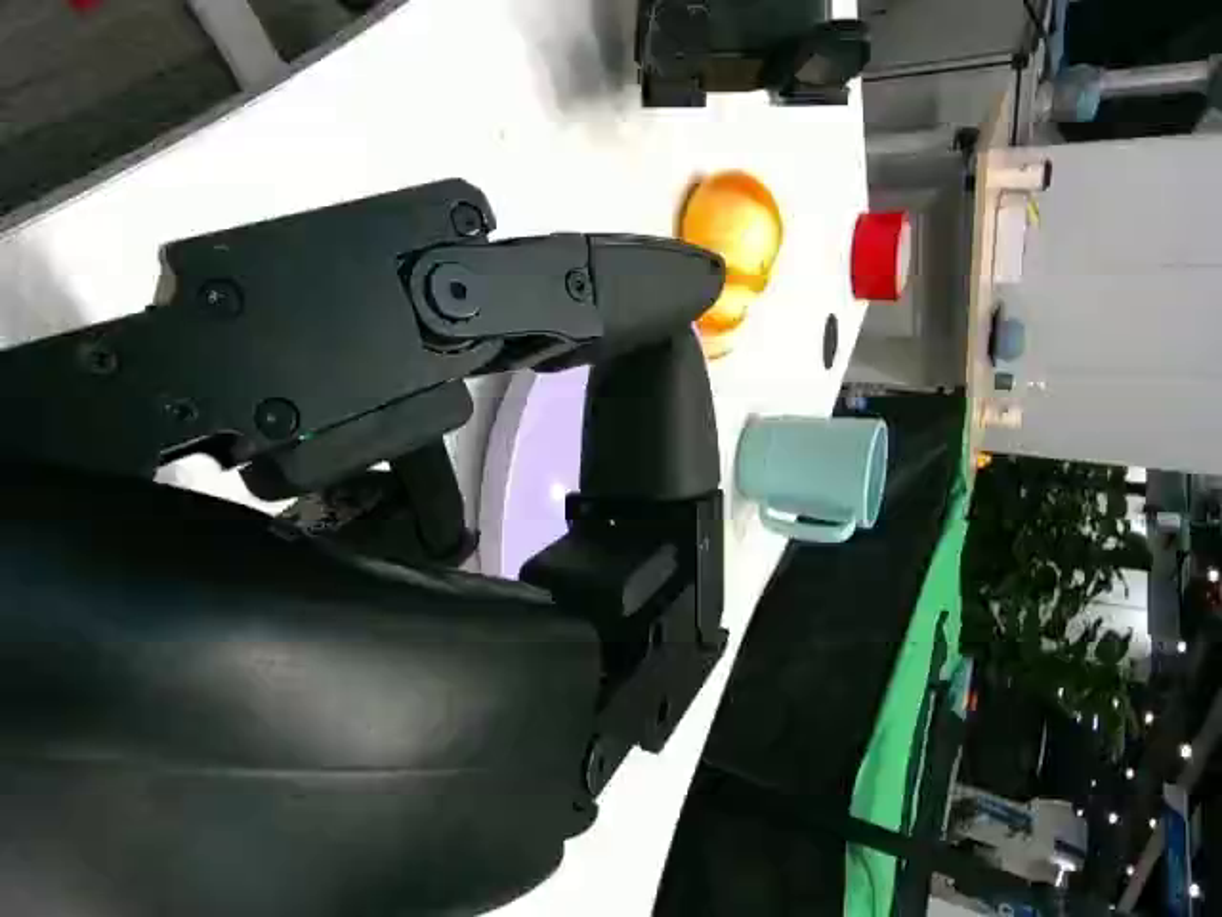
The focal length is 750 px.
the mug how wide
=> 114 mm
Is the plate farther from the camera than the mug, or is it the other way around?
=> the mug
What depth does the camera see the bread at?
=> 411 mm
